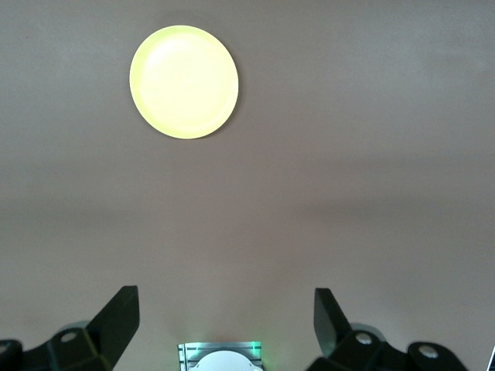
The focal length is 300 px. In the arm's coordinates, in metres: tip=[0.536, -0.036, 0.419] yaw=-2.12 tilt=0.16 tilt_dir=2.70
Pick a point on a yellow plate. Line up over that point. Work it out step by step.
Yellow plate: pixel (182, 76)
Going straight down, the gripper lands at: (237, 158)
Error right in the image ≈ -0.092 m
Error up in the image ≈ 0.148 m
Image right, in the arm's axes = (cos(yaw), sin(yaw)) = (cos(-2.12), sin(-2.12)) = (-0.522, -0.853)
Image up, in the arm's axes = (-sin(yaw), cos(yaw)) = (0.853, -0.522)
Move = error right · image right + error up · image up = -0.092 · (-0.522, -0.853) + 0.148 · (0.853, -0.522) = (0.174, 0.001) m
New position = tip + move = (0.536, -0.036) + (0.174, 0.001) = (0.710, -0.035) m
Distance to move = √(0.174² + 0.001²) = 0.174 m
Lined up before the move (within 0.02 m)? 0.174 ≥ 0.02, so no
